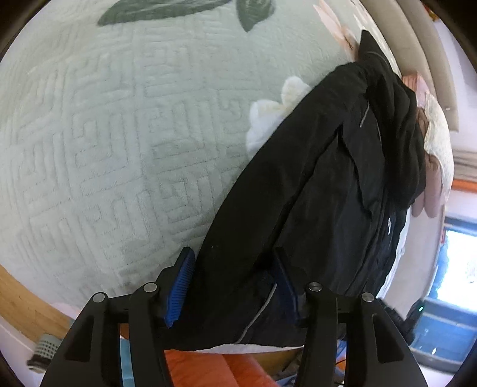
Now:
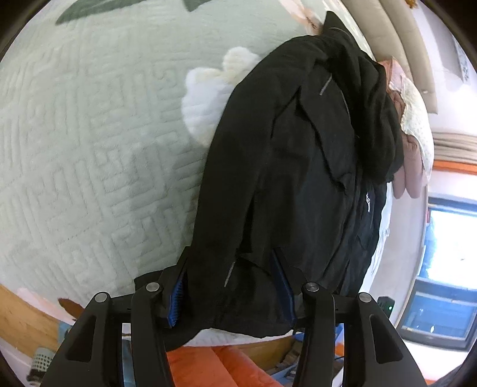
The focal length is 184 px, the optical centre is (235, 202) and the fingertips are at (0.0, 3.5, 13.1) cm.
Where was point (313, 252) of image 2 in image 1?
[340, 275]
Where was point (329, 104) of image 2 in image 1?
[367, 133]
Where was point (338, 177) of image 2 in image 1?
[367, 206]
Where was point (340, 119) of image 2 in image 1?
[374, 147]
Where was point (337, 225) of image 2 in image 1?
[362, 250]
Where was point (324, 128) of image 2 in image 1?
[361, 160]
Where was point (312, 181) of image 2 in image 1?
[346, 212]
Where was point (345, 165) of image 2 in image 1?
[374, 193]
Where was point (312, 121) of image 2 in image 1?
[352, 156]
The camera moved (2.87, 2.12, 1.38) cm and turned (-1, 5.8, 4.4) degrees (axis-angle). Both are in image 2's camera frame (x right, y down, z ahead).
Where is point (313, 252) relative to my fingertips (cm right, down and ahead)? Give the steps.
Same point in image 1: (340, 275)
Lens distortion: too large to triangulate
Estimated depth ~ 18.7 cm
Right of the camera ~ 8.7 cm
Down from the camera ~ 5.6 cm
From the fingertips = (right, down, depth) - fingertips = (8.7, 5.6, 18.7) - (0.0, 3.5, 13.1) = (8.7, 2.1, 5.6) cm
Is that point where the fingertips would close? no
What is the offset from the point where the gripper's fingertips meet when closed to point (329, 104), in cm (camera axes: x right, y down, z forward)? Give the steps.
Same point in image 1: (367, 133)
Lens distortion: too large to triangulate
Estimated depth ~ 19.7 cm
Right of the camera ~ 12.7 cm
Down from the camera ~ -13.2 cm
From the fingertips = (right, down, depth) - fingertips = (12.7, -13.2, 19.7) - (0.0, 3.5, 13.1) = (12.7, -16.7, 6.6) cm
Is that point where the fingertips would close? no
